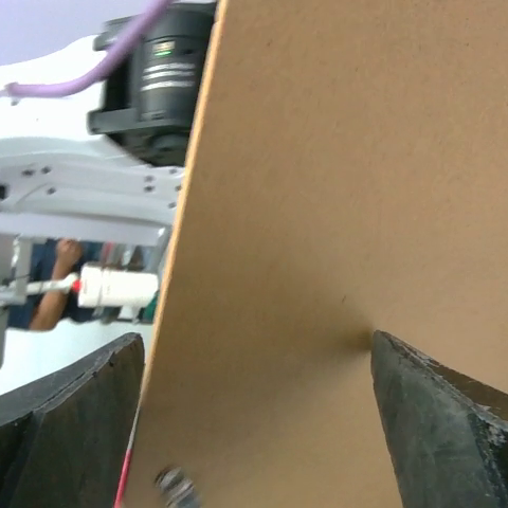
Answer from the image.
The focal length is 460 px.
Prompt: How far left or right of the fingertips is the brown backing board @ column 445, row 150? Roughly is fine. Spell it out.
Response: Sixty millimetres right.

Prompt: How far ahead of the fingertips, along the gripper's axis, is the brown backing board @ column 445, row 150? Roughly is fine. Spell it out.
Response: Forty-one millimetres.

